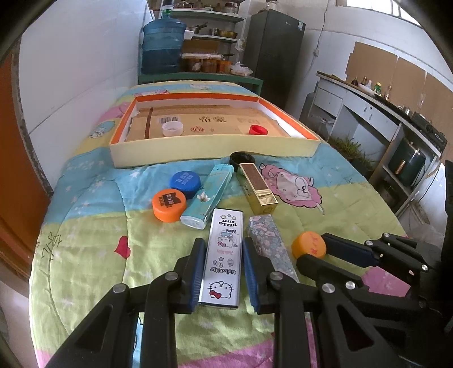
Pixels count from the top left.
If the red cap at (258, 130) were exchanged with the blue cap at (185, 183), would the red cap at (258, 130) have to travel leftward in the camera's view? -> Yes
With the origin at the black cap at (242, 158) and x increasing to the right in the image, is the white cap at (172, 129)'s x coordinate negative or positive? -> Negative
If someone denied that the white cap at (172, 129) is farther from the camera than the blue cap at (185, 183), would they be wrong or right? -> Wrong
